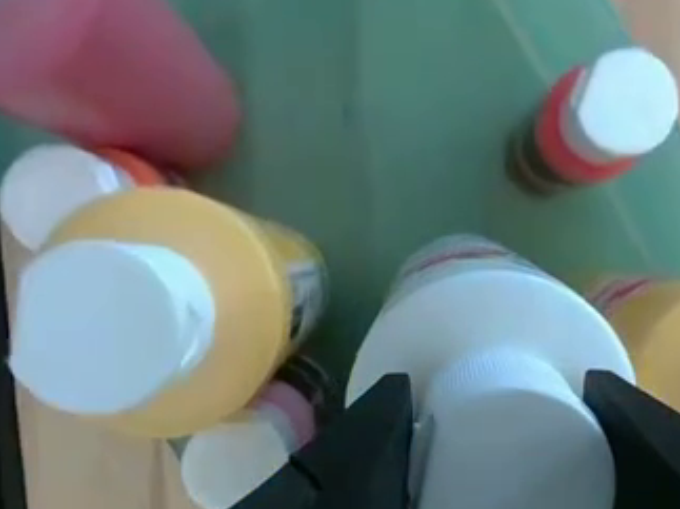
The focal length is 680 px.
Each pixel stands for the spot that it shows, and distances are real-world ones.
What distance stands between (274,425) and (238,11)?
17.0cm

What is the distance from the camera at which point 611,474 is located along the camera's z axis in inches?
3.28

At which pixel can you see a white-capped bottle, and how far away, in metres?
[502, 434], 0.083 metres

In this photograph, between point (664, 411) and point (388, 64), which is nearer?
point (664, 411)

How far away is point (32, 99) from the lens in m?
0.15

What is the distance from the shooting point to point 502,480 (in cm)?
8.4

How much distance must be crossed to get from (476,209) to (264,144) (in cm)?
8.6

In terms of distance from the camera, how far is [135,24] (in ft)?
0.55

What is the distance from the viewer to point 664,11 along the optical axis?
26.3cm

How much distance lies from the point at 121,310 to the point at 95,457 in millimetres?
195

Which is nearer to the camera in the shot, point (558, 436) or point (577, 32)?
point (558, 436)

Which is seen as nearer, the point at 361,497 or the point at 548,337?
the point at 361,497

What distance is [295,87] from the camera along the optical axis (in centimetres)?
27.4

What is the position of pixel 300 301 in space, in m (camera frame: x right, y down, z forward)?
(-0.009, 0.011, 0.167)

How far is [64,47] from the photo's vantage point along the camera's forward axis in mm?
143

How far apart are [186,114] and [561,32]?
0.15m

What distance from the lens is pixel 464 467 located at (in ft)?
0.28

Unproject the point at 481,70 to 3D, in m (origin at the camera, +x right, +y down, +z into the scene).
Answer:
(0.056, -0.073, 0.269)
